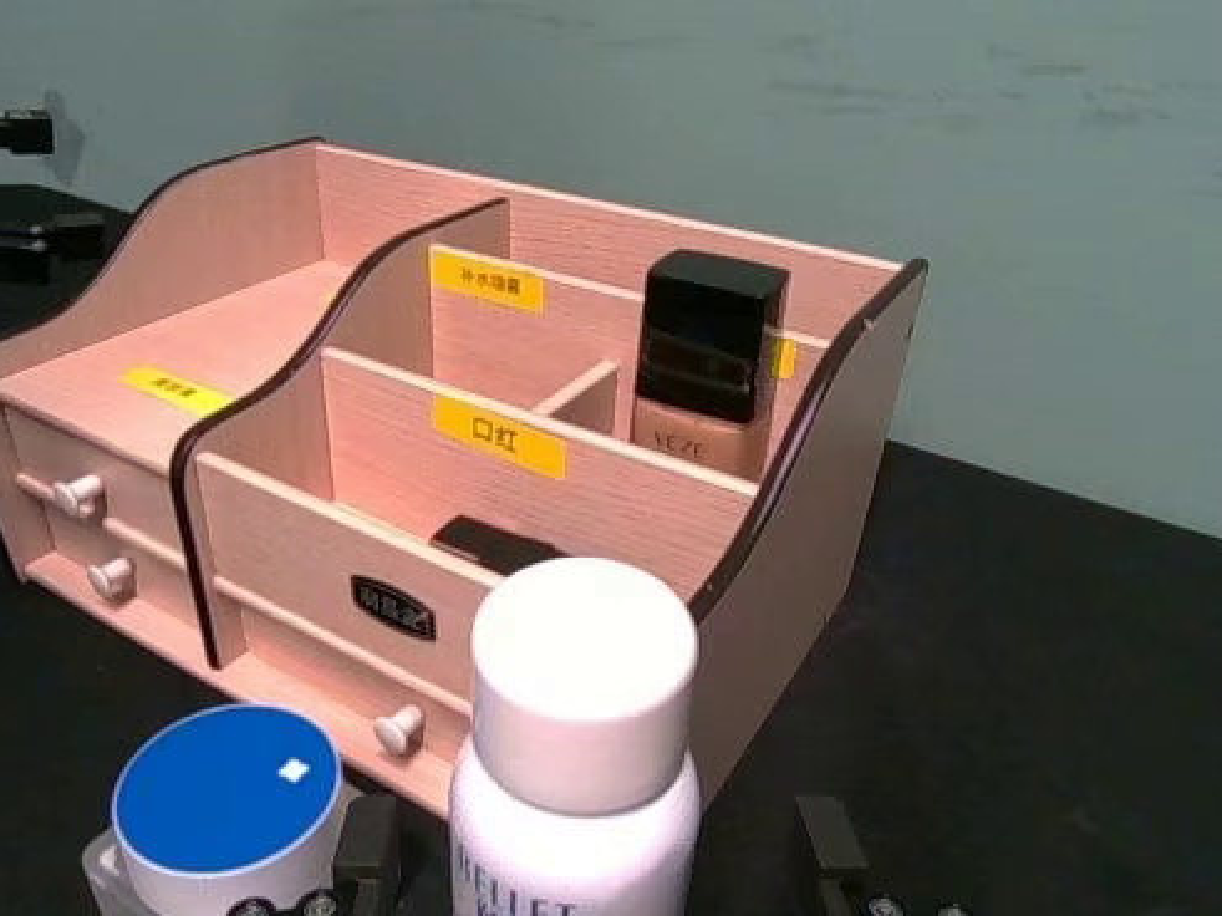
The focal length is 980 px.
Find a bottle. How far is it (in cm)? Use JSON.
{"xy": [713, 307], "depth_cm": 27.4}
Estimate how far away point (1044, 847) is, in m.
0.29
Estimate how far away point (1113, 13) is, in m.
0.39
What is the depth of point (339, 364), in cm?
32.5
